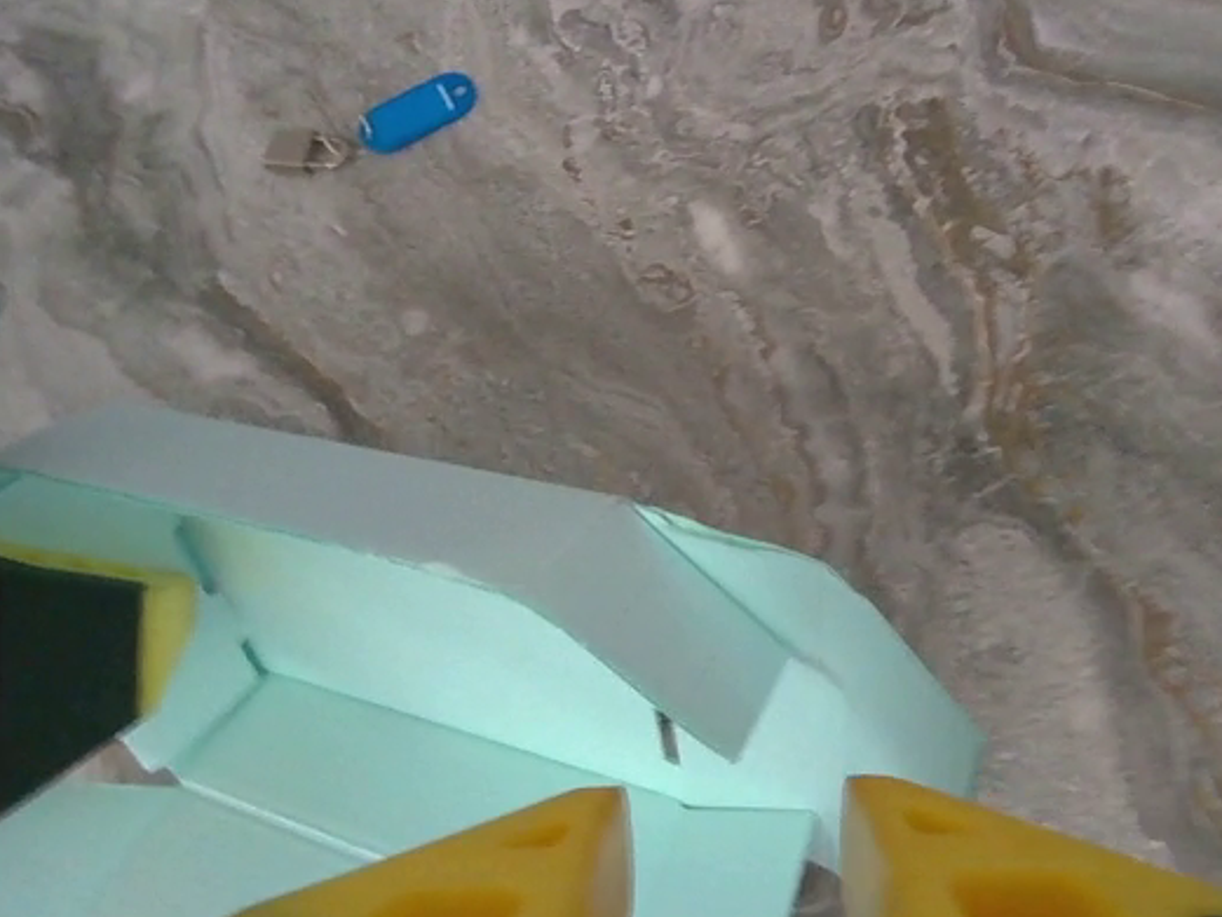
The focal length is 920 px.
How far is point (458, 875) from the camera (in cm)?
7.2
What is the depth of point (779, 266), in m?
0.324
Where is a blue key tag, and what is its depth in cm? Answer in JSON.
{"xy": [439, 102], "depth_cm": 35.8}
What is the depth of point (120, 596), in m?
0.216
